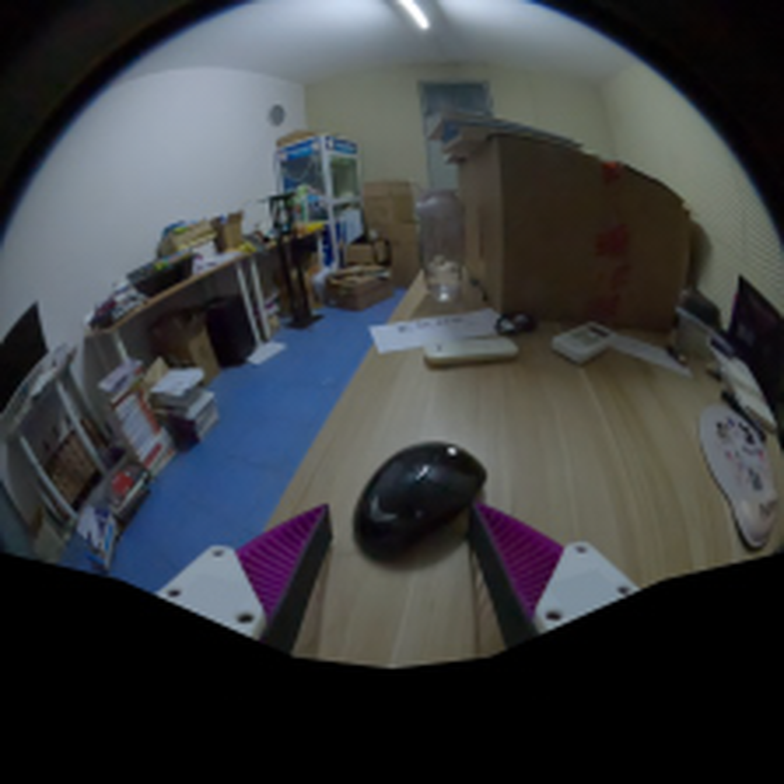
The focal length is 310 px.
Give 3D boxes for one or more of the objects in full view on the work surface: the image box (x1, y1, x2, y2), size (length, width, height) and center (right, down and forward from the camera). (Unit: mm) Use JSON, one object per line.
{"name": "black computer mouse", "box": [354, 441, 486, 560], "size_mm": [100, 57, 30], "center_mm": [17, 73, 205]}

